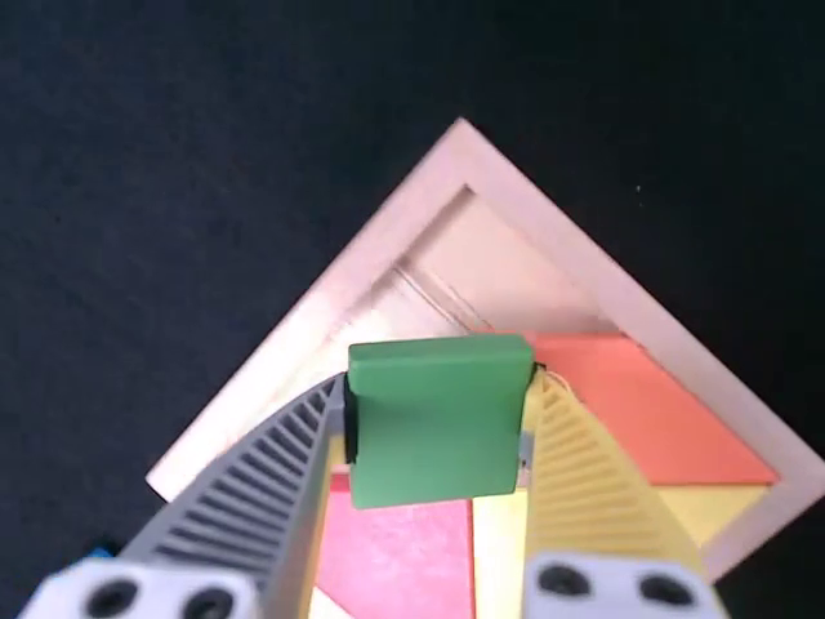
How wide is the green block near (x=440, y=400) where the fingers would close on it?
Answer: Close to 3.4 cm.
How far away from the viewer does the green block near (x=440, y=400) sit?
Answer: Roughly 12.1 cm.
